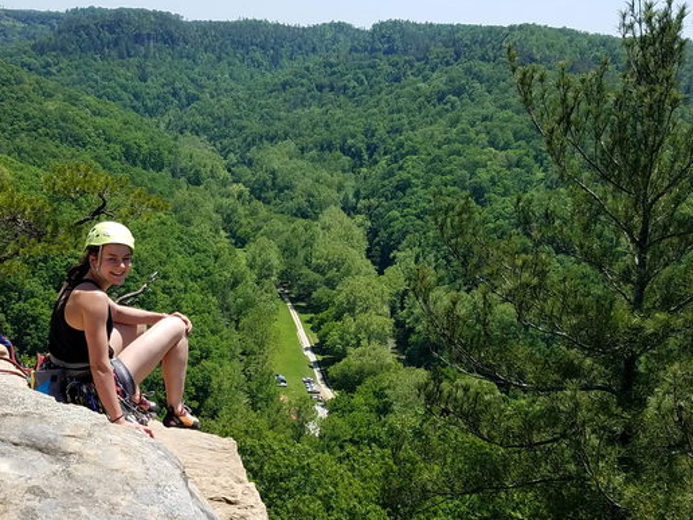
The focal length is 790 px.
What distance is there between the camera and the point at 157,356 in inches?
251

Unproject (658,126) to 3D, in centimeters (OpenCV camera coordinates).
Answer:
(364, -154, 944)

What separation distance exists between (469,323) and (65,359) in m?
5.37

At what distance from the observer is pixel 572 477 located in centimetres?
929

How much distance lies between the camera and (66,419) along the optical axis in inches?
168

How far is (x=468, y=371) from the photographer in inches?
396

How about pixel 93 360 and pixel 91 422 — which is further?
pixel 93 360

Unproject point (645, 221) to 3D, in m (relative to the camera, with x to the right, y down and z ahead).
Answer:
(3.57, -0.45, 9.61)

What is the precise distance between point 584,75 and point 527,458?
4757 mm

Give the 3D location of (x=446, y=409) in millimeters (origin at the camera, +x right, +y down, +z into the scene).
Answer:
(1207, 1808, 9548)

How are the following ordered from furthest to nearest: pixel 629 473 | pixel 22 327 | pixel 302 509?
pixel 22 327 → pixel 302 509 → pixel 629 473

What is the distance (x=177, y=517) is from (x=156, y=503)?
0.43 feet

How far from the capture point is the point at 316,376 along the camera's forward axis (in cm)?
6371

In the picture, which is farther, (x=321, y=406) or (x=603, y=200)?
(x=321, y=406)

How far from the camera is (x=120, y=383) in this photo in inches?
237

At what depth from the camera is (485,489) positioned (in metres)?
9.71

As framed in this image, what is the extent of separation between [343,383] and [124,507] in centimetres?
5510

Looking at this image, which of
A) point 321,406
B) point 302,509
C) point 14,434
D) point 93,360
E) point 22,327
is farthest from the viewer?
point 321,406

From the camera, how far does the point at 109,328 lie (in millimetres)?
6056

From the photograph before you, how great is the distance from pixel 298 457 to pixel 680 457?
47.0ft

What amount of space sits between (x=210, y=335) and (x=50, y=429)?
151ft

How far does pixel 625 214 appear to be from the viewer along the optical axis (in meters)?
9.68
